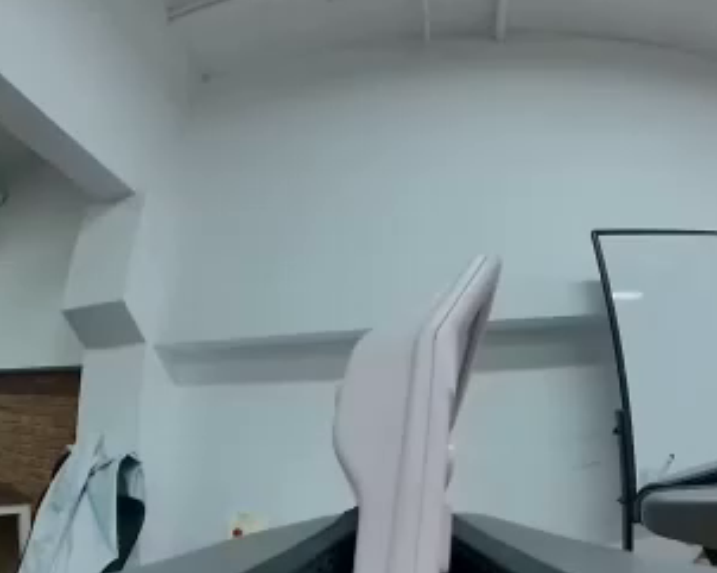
**Question:** Give me the depth of the point at [414, 509]. Give it in m. Number only.
**Answer:** 0.07

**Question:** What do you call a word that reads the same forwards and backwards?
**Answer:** It's called a palindrome.

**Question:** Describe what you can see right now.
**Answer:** A pale, smooth plastic object stands up in front of me in a white-walled room, with a dark-framed whiteboard on the right and a light-coloured garment draped at the lower left.

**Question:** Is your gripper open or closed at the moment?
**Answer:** I can't tell for certain, because the pale object hides the space between the dark parts at the bottom of the view.

**Question:** Point [297, 498] or point [271, 364], farther from camera?
**Answer:** point [271, 364]

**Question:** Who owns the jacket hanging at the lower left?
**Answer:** Can't tell from a photo.

**Question:** How far away does point [540, 219] sit from the point where this was shot in m? Number only.
**Answer:** 1.25

**Question:** which is nearer, point [589, 303] or point [281, 189]
**Answer:** point [589, 303]

